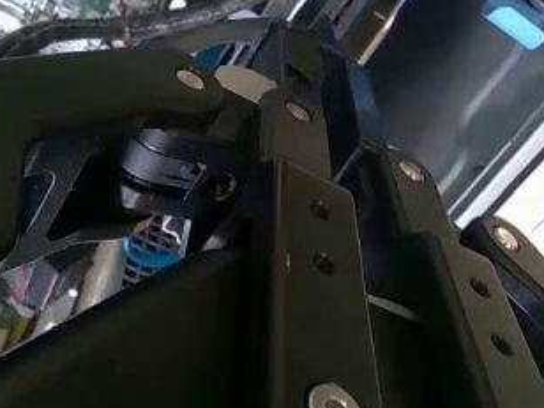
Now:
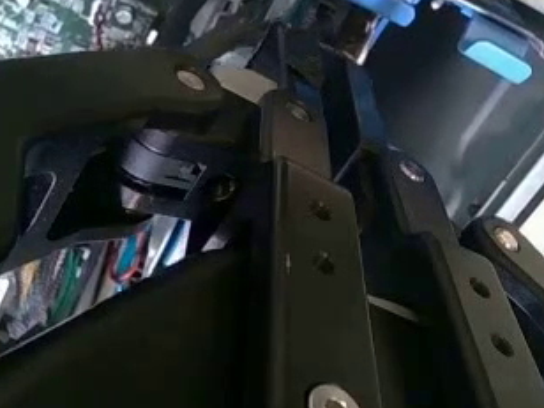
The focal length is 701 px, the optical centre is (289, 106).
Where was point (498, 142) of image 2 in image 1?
[503, 109]
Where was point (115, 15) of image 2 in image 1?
out of view
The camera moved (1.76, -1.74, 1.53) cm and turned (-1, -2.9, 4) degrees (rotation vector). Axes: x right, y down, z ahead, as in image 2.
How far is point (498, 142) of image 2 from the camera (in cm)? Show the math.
Same point in image 1: (503, 109)
Lens distortion: small
With the camera's turn undone = (503, 109) rotated by (1, 2.9, -4) degrees = (542, 80)
Parallax in y = 80 - 142 = -62 px
Pixels from centre = 80 - 106 = -26 px
Depth = (focal length × move down - pixels from centre × move ahead) / parallax = (701 × (-1.74) - (-26) × 1.53) / (-62) = (-1219.74 - (-39.78)) / (-62) = -1179.96 / (-62) = 19.0 cm
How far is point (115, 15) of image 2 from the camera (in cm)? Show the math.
Same point in image 1: out of view, so can't triangulate
Depth by eye ≈ 29.7 cm
